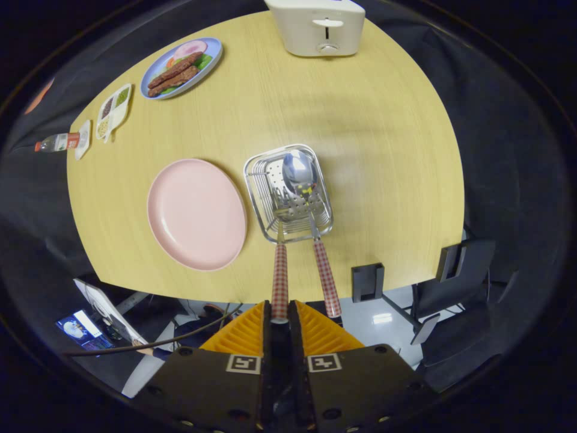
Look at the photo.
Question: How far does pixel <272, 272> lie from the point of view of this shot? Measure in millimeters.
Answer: Roughly 326 millimeters from the viewpoint.

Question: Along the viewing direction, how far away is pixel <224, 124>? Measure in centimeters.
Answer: Estimated at 26.5 centimeters.

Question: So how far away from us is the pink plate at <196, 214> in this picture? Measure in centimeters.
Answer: The depth is 30.8 centimeters.

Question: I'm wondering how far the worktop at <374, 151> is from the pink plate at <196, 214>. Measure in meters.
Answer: About 0.310 meters apart.

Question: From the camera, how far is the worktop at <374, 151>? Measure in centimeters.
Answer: Its depth is about 24.8 centimeters.

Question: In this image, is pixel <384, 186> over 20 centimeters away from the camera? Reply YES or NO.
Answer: YES

